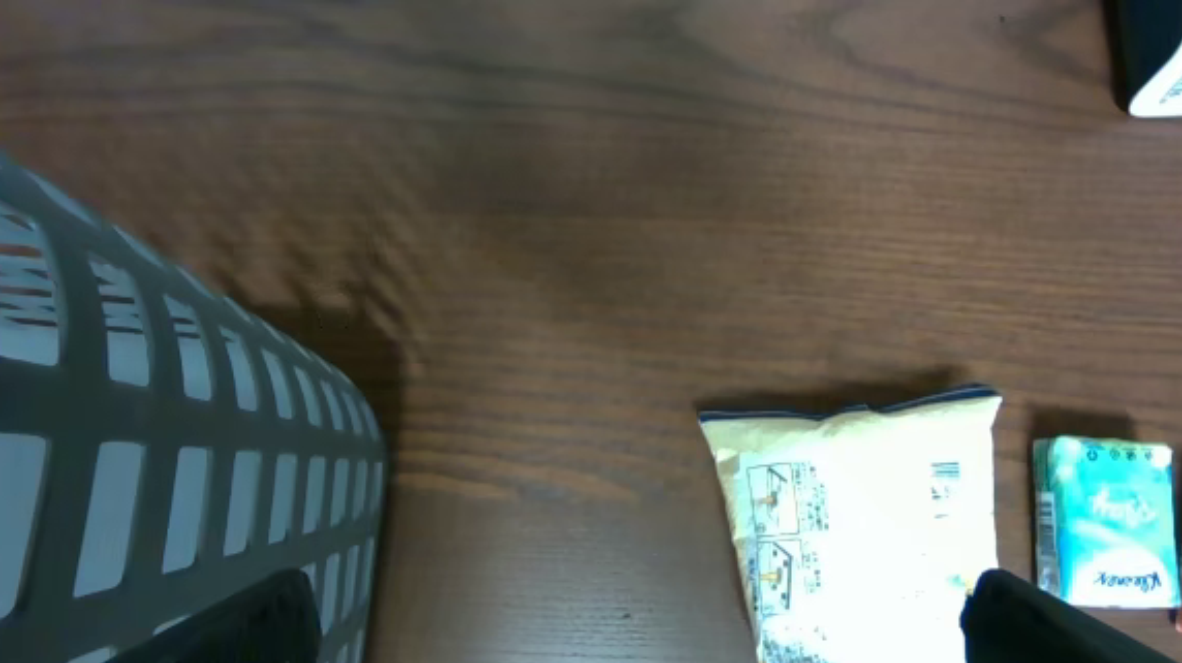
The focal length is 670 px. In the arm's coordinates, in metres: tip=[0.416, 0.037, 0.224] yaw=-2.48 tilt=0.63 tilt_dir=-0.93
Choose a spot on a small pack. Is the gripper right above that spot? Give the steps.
Small pack: pixel (1106, 544)
Spot straight below the gripper: (623, 524)
Offset right in the picture ≈ 0.212 m
Offset up in the picture ≈ -0.005 m
Picture right, in the arm's axes = (cos(yaw), sin(yaw)) = (cos(-2.48), sin(-2.48)) = (-0.789, -0.614)
Picture up, in the arm's axes = (-sin(yaw), cos(yaw)) = (0.614, -0.789)
Move = offset right * picture right + offset up * picture up = 0.212 * (-0.789, -0.614) + (-0.005) * (0.614, -0.789) = (-0.170, -0.126) m
Goal = tip + move = (0.416, 0.037) + (-0.170, -0.126) = (0.246, -0.089) m
Length of the move = sqrt((-0.170)^2 + (-0.126)^2) = 0.212 m
Lined up (within 0.02 m)? 0.212 >= 0.02, so no
